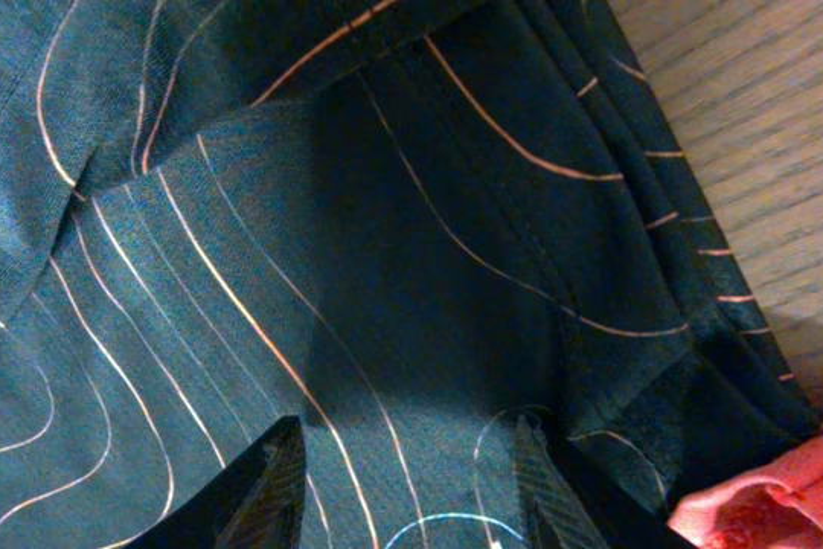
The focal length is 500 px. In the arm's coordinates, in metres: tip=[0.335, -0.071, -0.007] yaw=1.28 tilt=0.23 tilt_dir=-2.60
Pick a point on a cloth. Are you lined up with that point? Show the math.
Cloth: pixel (336, 212)
Going straight down, the gripper lands at: (411, 436)
Gap right in the picture ~ -0.014 m
Gap up in the picture ~ 0.045 m
Picture right, in the arm's axes = (cos(yaw), sin(yaw)) = (cos(1.28), sin(1.28)) = (0.287, 0.958)
Picture up, in the arm's axes = (-sin(yaw), cos(yaw)) = (-0.958, 0.287)
Move = gap right * picture right + gap up * picture up = -0.014 * (0.287, 0.958) + 0.045 * (-0.958, 0.287) = (-0.047, 0.000) m
New position = tip + move = (0.335, -0.071) + (-0.047, 0.000) = (0.288, -0.071) m
Distance to move = sqrt((-0.047)**2 + 0.000**2) = 0.047 m
Lined up (within 0.02 m)? 0.047 >= 0.02, so no
